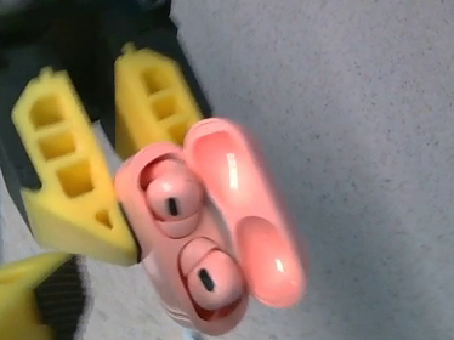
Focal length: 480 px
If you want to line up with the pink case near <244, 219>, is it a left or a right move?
left

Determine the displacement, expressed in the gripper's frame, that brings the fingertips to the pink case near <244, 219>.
1.3 cm to the left, 2.4 cm down and 4.4 cm forward

